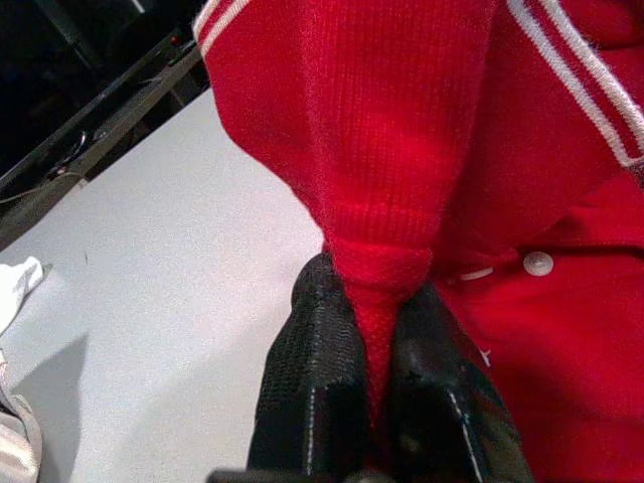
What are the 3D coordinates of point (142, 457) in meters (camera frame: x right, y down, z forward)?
(-0.104, 0.125, 0.235)

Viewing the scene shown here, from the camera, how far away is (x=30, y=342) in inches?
15.97

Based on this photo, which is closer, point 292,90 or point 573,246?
point 292,90

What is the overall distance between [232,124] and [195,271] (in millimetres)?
274

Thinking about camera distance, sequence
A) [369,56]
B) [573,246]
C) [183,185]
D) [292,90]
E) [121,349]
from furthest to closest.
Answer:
[183,185]
[121,349]
[573,246]
[292,90]
[369,56]

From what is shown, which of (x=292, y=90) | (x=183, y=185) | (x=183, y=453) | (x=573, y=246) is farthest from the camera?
(x=183, y=185)

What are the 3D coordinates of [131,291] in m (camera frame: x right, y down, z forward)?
(-0.178, 0.047, 0.381)

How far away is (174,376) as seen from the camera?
271 millimetres

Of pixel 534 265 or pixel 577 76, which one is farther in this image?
pixel 534 265

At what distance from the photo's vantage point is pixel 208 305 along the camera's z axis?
1.011ft

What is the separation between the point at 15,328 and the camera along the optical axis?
447mm

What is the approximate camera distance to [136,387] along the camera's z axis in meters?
0.282

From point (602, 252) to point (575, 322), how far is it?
0.036 meters

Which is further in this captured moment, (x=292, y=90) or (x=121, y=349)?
(x=121, y=349)

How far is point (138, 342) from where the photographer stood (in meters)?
0.318

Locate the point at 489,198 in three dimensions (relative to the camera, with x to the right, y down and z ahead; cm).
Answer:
(3.7, -0.9, 8.9)

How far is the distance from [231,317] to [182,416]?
0.226ft

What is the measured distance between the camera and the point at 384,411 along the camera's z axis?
0.212ft

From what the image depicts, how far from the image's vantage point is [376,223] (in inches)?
2.40

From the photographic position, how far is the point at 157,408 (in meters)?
0.258

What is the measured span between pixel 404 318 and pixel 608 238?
0.454ft

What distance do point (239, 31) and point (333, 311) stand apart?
5.9 cm

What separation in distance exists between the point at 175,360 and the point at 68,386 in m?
0.110
